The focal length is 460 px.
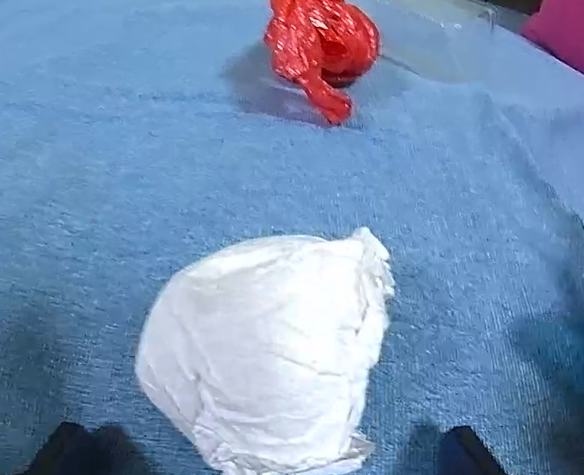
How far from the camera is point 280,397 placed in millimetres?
81

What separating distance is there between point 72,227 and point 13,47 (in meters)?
0.229

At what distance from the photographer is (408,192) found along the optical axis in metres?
0.183

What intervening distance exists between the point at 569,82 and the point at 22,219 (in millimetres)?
436

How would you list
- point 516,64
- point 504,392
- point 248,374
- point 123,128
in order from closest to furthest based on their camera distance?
point 248,374
point 504,392
point 123,128
point 516,64

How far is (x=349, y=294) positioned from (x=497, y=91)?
0.845 ft

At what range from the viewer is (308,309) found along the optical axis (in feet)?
0.276

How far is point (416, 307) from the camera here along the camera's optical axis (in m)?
0.141

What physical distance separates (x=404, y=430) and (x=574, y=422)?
0.195 feet

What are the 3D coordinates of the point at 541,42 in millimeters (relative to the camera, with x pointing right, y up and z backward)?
(304, 248, -467)

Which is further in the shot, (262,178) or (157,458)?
(262,178)

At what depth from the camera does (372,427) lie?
110mm

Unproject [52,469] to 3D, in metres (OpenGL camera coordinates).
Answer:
(-0.048, -0.045, -0.075)

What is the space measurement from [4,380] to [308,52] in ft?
0.550

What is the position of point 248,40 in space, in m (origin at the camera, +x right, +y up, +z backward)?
(-0.027, 0.134, -0.290)

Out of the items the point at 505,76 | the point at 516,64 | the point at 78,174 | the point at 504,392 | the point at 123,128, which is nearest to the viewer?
the point at 504,392

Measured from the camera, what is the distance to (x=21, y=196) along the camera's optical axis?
15.7 cm

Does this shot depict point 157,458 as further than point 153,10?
No

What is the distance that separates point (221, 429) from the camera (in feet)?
0.277

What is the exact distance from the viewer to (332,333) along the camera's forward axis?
0.083 m

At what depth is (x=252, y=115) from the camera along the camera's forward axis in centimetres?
21.5

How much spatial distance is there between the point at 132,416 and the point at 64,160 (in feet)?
0.397
